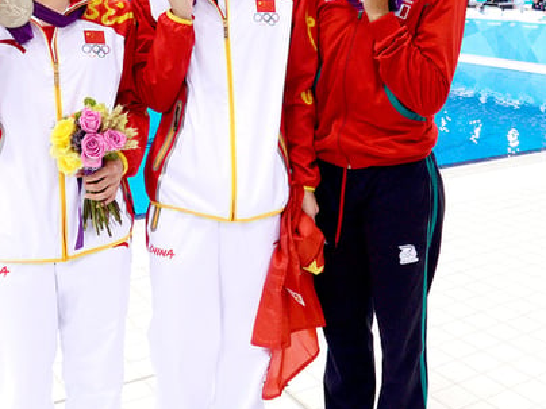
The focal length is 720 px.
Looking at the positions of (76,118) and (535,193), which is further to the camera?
(535,193)

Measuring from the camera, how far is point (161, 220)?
167 centimetres

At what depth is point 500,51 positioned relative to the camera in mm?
11887

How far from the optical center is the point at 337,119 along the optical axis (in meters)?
1.73

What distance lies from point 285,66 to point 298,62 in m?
0.03

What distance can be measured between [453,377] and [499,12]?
12073 millimetres

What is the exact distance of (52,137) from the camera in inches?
55.5

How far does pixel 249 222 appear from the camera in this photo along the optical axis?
1666mm

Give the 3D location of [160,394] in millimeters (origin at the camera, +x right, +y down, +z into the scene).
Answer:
(-280, 471, 1755)

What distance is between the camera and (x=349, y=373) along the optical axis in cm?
193

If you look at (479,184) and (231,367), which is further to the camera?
(479,184)

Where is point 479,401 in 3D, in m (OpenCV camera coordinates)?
(0.65, 0.63, 2.40)

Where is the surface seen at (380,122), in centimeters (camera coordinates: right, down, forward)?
(24, -19, 168)

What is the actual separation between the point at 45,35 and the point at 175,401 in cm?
92

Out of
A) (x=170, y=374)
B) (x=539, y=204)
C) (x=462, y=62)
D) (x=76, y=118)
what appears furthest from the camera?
(x=462, y=62)

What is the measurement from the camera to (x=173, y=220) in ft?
5.42

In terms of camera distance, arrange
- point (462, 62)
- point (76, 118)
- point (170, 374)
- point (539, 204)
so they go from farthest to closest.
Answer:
point (462, 62)
point (539, 204)
point (170, 374)
point (76, 118)

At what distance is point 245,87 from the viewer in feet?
5.36

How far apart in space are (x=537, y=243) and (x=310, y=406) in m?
1.95

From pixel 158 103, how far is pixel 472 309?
1895mm

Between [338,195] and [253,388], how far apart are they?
1.70ft

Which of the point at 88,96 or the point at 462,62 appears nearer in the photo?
the point at 88,96

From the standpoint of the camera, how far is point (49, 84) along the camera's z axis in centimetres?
145
